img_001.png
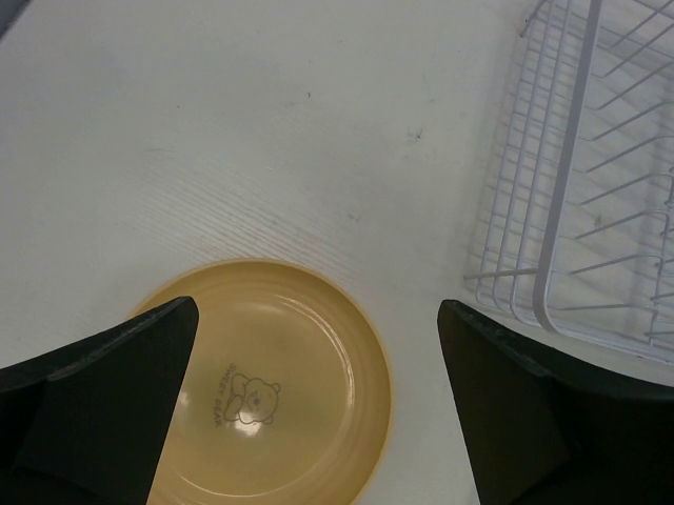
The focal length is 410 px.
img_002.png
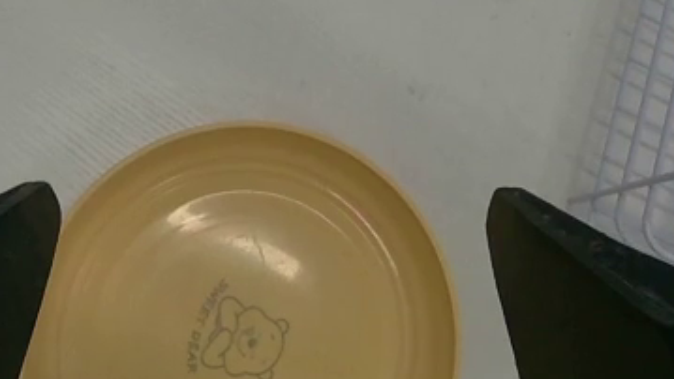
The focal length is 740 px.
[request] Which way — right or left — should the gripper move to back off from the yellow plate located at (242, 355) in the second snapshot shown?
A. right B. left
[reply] A
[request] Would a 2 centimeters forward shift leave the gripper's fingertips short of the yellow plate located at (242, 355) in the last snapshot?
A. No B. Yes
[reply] B
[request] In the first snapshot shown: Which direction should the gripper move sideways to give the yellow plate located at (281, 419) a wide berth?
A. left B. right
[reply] B
